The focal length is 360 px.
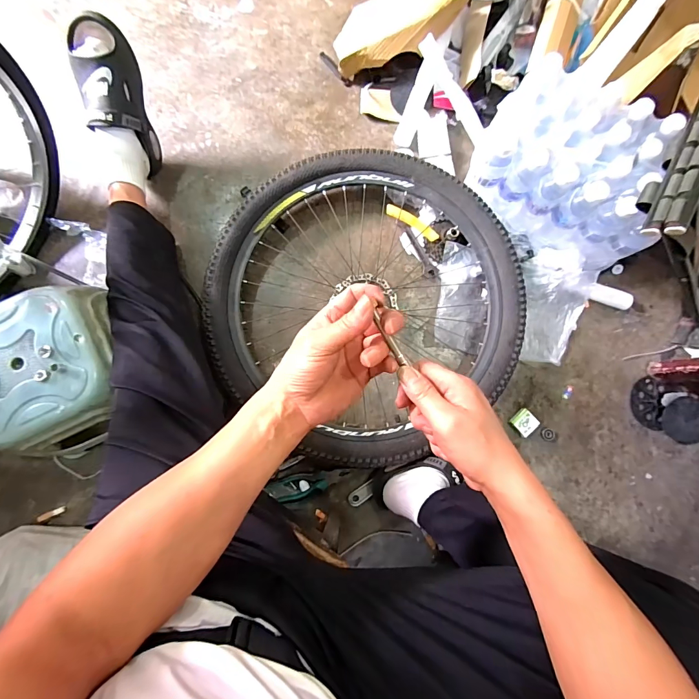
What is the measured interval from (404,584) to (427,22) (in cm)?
100.3

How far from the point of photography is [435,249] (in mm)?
812

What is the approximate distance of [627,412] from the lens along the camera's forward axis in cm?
81.2

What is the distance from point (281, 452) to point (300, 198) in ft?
1.980

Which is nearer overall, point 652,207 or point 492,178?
point 652,207

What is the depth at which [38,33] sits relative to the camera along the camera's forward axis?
85.6cm

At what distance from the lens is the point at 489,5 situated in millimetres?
795

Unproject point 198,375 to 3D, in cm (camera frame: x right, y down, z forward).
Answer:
(-24.3, 4.1, 57.8)

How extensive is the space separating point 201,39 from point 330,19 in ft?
1.043

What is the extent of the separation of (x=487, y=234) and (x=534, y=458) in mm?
502

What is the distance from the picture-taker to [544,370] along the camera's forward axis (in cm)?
81.7

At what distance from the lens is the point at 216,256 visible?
2.408 ft

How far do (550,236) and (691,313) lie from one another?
1.134ft

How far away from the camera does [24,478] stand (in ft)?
2.439

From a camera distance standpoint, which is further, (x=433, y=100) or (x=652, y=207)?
(x=433, y=100)

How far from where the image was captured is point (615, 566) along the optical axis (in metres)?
0.411

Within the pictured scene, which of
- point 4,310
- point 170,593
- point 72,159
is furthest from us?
point 72,159

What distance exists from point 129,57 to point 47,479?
843 millimetres

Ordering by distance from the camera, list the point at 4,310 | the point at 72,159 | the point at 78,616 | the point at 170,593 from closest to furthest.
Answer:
the point at 78,616, the point at 170,593, the point at 4,310, the point at 72,159

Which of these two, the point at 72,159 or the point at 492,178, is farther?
the point at 72,159

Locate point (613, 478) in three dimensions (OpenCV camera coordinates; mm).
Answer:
(586, 286, 800)

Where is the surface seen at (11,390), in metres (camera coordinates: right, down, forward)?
(-0.518, 0.063, 0.553)

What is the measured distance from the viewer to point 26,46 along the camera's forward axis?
2.768ft
